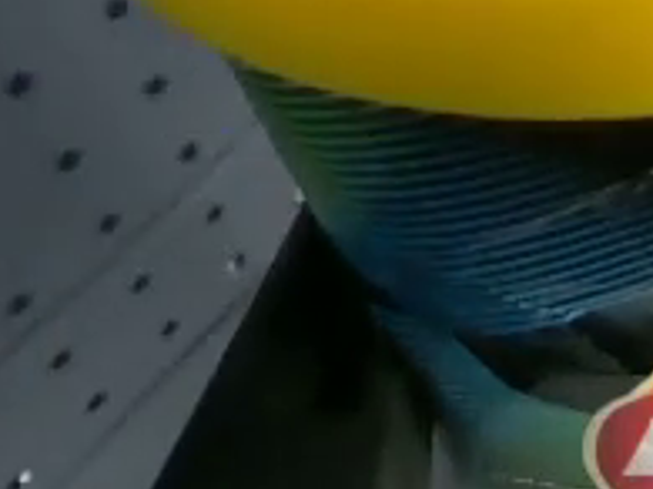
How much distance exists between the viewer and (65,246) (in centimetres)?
28.9

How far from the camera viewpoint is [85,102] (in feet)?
0.879

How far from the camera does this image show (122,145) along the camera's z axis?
0.282 meters

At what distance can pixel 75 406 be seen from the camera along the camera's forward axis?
1.033 feet

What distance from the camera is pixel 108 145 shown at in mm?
279

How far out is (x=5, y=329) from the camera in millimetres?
290
